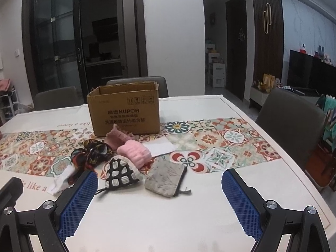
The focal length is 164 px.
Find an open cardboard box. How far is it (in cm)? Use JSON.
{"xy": [125, 108], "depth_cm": 50.1}
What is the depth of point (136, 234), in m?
0.243
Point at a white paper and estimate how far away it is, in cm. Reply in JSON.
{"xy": [161, 146], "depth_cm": 47.0}
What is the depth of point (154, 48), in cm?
146.6
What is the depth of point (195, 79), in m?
1.614
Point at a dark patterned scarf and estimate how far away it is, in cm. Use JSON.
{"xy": [92, 153], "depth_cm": 40.5}
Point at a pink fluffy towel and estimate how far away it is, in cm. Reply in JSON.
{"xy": [134, 151], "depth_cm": 39.4}
